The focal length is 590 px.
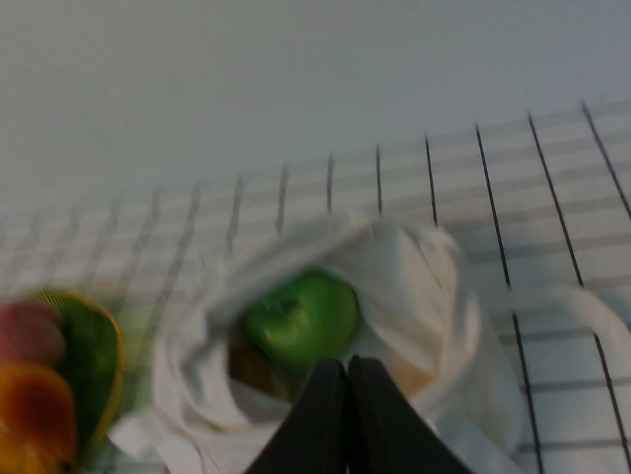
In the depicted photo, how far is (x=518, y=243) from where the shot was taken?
503 mm

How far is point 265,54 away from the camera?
0.588 metres

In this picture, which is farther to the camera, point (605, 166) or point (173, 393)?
point (605, 166)

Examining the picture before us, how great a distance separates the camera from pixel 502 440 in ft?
1.229

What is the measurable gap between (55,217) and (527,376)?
61.8 centimetres

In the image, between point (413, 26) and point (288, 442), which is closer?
point (288, 442)

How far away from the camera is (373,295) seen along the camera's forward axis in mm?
453

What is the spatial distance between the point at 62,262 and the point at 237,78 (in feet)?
0.995

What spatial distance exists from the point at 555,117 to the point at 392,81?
171 millimetres

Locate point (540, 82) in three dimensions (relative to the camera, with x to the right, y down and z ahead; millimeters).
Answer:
(222, -152, 589)

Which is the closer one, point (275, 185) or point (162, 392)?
point (162, 392)

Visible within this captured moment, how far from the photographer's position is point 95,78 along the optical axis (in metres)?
0.619

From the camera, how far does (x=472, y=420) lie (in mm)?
373

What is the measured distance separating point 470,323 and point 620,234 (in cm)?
17.0

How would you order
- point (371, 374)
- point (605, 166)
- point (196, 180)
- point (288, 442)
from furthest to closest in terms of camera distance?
point (196, 180) > point (605, 166) > point (371, 374) > point (288, 442)

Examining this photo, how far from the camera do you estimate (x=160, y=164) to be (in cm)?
69.2

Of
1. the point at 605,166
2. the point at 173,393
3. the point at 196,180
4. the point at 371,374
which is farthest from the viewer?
the point at 196,180

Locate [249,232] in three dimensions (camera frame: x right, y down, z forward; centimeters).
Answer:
(-7.0, -0.5, 63.3)

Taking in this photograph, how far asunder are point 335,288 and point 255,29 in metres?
0.273

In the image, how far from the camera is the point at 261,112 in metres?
0.634

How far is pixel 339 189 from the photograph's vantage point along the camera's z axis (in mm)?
638

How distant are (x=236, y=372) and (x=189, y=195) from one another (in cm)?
33.4

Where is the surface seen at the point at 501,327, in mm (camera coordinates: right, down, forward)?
(139, 68, 444)
